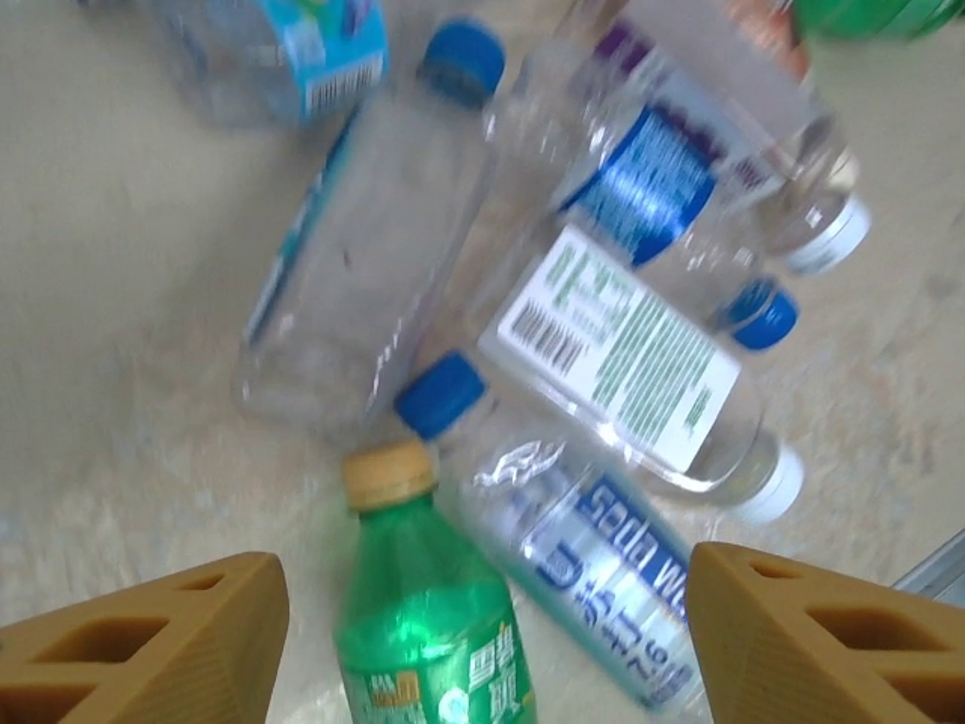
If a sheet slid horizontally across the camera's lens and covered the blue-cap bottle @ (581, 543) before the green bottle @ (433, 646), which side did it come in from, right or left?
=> right
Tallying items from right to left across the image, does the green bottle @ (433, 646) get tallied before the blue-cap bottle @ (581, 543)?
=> no
